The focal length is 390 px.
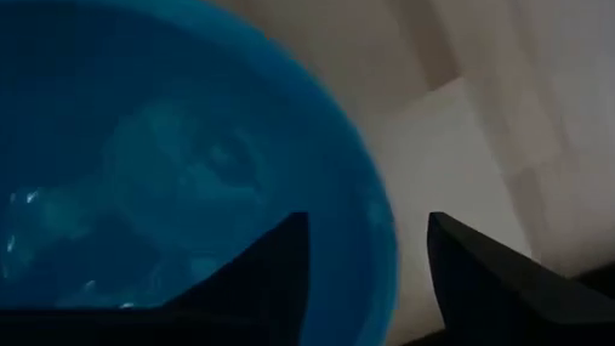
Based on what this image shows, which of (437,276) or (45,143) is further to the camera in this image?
(45,143)

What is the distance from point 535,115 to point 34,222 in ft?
0.662

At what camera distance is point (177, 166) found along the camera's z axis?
157 millimetres

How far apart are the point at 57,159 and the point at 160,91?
0.050 meters

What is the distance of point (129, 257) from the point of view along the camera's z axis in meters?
0.165

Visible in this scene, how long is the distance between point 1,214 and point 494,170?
0.641ft

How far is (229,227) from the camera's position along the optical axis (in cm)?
16.2

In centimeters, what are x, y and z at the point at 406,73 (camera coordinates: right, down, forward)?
(3.8, -3.8, 14.5)

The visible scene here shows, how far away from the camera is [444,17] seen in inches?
5.36

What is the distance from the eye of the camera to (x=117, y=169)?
15.8 centimetres

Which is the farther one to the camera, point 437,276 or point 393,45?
point 393,45

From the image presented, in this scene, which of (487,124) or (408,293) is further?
(408,293)

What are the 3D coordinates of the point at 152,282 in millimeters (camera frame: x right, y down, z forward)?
(-63, 44, 165)

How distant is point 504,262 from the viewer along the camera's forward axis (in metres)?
0.073

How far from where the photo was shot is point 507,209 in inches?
6.53

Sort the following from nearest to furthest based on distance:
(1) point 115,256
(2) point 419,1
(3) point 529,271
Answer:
(3) point 529,271, (2) point 419,1, (1) point 115,256

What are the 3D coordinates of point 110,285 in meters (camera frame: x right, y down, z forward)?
(-0.079, 0.045, 0.164)

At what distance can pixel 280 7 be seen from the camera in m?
0.139

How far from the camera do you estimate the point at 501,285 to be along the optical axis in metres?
0.067

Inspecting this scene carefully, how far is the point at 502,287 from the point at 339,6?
4.26 inches

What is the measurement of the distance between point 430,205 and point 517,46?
0.234ft

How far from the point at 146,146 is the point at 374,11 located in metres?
0.100

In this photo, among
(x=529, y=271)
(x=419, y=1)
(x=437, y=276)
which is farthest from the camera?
(x=419, y=1)
